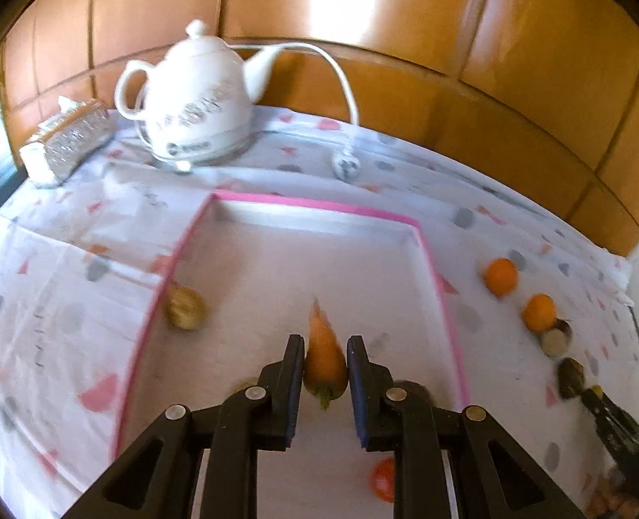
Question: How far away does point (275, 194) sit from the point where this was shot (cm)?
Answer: 25.1

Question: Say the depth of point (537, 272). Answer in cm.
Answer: 27.1

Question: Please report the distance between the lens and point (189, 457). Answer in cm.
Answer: 5.2

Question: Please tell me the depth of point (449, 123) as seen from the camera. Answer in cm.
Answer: 34.9

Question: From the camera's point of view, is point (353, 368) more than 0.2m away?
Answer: no

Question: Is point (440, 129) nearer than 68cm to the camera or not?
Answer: yes

